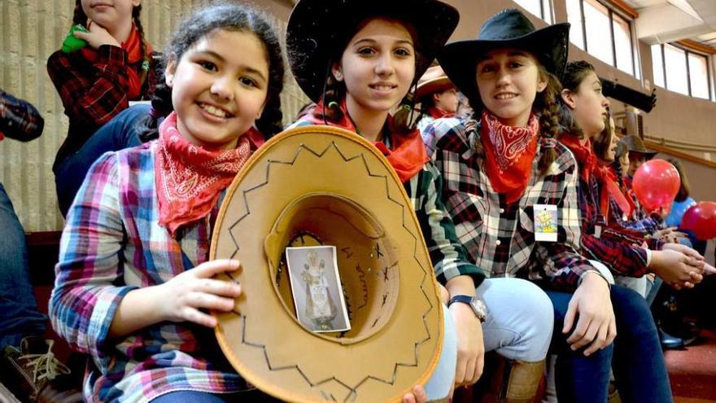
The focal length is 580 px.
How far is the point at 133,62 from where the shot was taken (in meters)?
1.68

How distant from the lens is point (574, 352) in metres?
1.26

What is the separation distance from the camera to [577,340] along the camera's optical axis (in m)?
1.23

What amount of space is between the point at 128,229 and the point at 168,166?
11 cm

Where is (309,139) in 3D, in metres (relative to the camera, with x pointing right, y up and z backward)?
(-0.07, 0.09, -0.84)

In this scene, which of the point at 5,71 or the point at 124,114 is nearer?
the point at 124,114

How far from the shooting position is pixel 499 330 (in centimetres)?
120

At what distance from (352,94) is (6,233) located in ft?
2.74

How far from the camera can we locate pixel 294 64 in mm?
1300

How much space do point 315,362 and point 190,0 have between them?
2406mm

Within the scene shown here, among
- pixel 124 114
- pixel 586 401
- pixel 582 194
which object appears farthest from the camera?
pixel 582 194

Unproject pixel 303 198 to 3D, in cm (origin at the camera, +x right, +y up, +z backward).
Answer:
(-8, 0, -82)

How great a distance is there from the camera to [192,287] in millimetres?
714

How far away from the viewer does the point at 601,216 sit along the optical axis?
71.1 inches

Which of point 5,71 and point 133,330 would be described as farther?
point 5,71

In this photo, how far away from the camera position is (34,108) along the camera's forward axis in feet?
4.56

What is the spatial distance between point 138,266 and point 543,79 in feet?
3.78

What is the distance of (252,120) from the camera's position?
952 mm

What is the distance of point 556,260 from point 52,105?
6.11 feet

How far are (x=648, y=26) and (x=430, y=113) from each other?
8.66 m

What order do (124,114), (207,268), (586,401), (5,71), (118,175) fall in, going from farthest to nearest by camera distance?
1. (5,71)
2. (124,114)
3. (586,401)
4. (118,175)
5. (207,268)

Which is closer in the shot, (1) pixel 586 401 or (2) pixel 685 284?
(1) pixel 586 401

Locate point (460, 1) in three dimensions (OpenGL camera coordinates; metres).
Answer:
(0.98, 1.93, -5.58)
